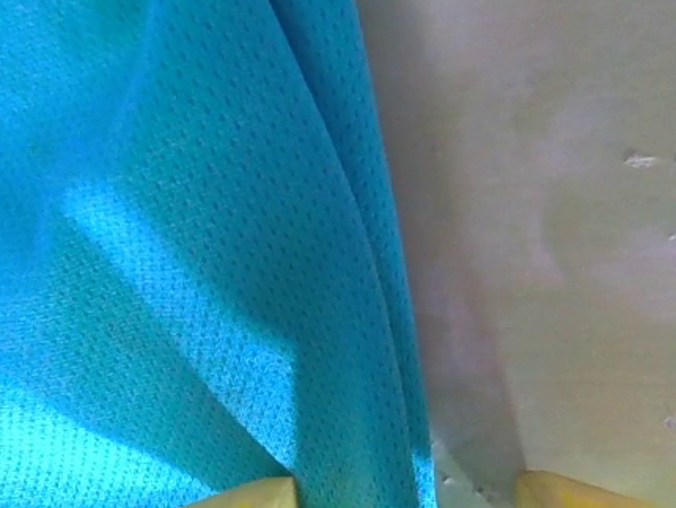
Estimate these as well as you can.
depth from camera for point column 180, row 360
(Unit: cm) Somewhere near 9.7 cm.
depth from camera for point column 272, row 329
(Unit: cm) Somewhere near 8.9 cm.
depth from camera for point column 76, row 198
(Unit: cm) Somewhere near 9.3 cm.
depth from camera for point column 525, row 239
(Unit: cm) Somewhere near 7.7 cm.
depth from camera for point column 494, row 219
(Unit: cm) Somewhere near 7.8 cm.
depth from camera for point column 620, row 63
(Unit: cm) Somewhere near 6.7 cm.
